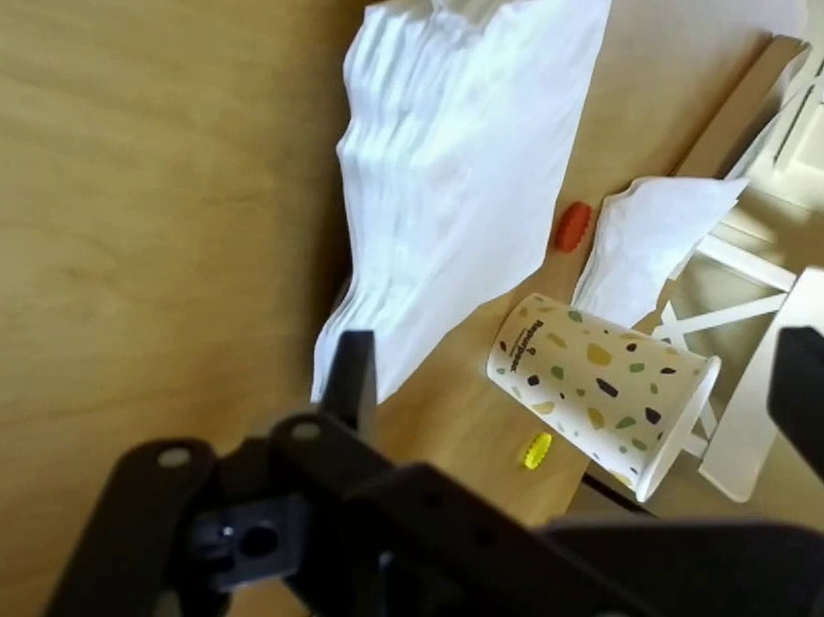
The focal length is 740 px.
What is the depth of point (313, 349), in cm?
26.9
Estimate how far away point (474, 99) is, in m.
0.21
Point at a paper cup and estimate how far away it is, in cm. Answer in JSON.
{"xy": [601, 386], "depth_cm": 38.6}
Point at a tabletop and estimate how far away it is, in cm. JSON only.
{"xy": [42, 146], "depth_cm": 15.1}
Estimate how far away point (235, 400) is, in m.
0.24
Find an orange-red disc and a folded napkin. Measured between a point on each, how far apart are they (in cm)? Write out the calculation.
Orange-red disc: pixel (573, 226), depth ≈ 43.2 cm
Folded napkin: pixel (656, 235), depth ≈ 54.6 cm
Gap across the image ≈ 8.2 cm
Depth gap = 54.6 − 43.2 = 11.4 cm
Distance = √(gap across the image² + depth gap²) = √(8.2² + 11.4²) = 14.0 cm
